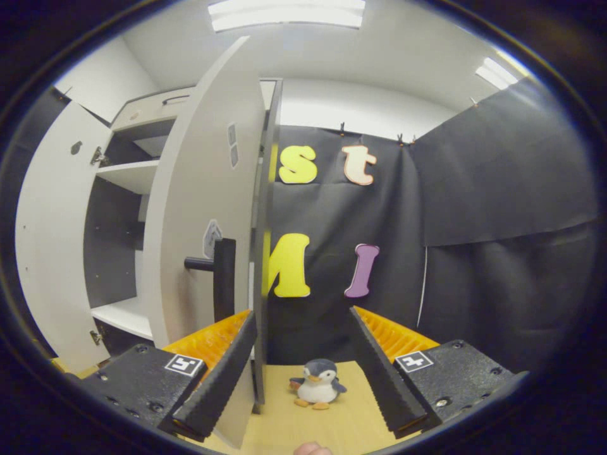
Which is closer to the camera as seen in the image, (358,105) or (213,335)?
(213,335)

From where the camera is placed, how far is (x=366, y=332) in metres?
0.103

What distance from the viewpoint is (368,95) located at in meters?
1.128

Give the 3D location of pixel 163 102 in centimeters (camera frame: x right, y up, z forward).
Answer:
(-37.7, 39.8, 34.8)

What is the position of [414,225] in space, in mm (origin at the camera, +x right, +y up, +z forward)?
(557, 16, 909)

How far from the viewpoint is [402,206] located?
0.930 metres

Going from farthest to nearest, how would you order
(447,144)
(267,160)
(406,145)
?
1. (406,145)
2. (447,144)
3. (267,160)

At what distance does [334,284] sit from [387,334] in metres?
0.787

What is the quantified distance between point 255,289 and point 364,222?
2.246 ft

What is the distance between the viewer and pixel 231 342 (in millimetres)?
95

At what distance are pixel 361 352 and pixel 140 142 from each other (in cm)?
77.9

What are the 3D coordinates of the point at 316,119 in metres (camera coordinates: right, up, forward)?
(0.080, 0.696, 1.003)

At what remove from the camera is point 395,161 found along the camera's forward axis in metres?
0.972

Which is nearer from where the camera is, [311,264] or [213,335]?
[213,335]

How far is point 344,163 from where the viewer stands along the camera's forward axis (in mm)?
938

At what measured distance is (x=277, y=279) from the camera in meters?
0.804

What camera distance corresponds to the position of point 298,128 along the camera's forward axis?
0.954 meters

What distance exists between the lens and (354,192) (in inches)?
35.53

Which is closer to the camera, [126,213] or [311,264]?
[126,213]

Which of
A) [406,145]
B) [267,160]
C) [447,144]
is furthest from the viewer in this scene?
[406,145]

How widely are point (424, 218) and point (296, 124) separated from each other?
88.7 cm

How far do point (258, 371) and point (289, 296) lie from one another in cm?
48.6

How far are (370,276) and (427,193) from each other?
0.567m
